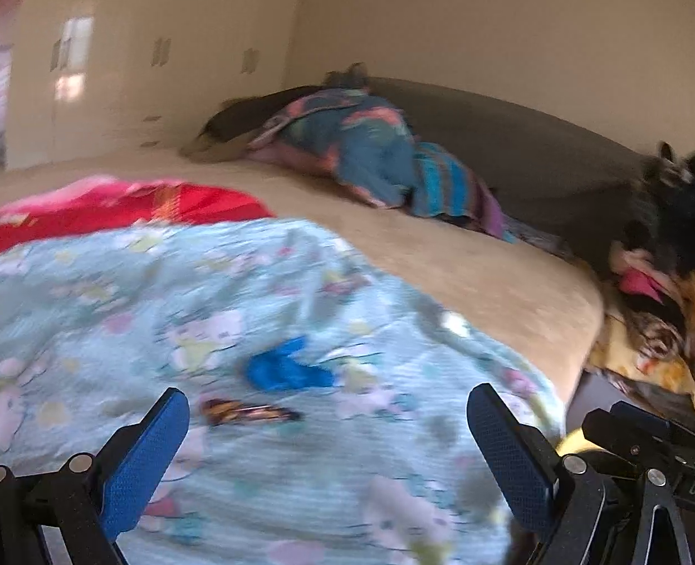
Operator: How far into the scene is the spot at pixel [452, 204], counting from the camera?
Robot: Maybe 44.1 inches.
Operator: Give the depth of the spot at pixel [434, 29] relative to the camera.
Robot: Approximately 69.4 inches.
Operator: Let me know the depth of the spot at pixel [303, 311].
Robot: Roughly 16.4 inches.
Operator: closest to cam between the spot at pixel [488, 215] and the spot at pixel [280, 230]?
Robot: It looks like the spot at pixel [280, 230] is nearer.
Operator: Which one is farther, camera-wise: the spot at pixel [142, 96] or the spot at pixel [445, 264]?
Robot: That would be the spot at pixel [142, 96].
